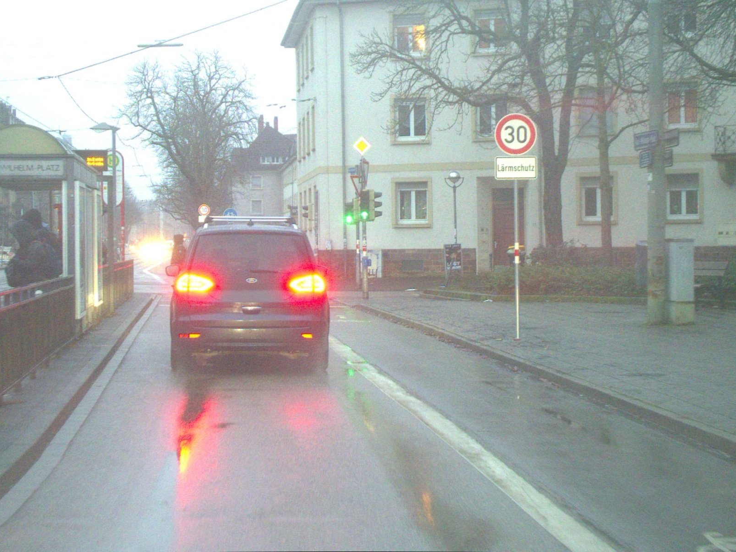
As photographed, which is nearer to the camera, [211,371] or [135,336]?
[211,371]

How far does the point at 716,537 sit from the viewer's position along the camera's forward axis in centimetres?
849

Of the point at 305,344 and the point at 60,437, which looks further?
the point at 305,344

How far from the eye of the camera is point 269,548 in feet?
26.3

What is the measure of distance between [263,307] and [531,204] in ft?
131

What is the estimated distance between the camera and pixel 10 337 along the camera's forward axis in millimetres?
13153

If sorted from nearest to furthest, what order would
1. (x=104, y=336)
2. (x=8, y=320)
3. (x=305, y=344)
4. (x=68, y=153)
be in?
(x=8, y=320)
(x=305, y=344)
(x=68, y=153)
(x=104, y=336)

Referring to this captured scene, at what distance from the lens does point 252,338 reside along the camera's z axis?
56.4 ft

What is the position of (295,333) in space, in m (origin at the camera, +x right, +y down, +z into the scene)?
(-0.79, 0.62, 17.23)

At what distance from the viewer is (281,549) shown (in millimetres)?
7938

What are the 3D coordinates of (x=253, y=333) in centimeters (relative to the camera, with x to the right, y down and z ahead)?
(-125, 62, 1716)

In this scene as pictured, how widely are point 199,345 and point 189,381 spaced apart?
1.39 ft

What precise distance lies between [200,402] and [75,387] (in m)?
2.14

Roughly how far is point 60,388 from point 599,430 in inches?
375

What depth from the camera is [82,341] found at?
2047 cm

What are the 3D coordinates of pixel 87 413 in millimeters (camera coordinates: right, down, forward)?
(-2415, 1179, 13548)

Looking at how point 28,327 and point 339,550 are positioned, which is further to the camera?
point 28,327

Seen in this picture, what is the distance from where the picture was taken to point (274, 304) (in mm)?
17261

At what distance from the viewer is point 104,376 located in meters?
16.9

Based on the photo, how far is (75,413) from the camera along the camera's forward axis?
1330 centimetres

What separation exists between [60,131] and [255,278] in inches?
205

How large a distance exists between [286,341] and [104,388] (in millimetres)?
2152

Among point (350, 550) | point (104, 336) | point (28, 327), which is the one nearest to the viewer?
point (350, 550)
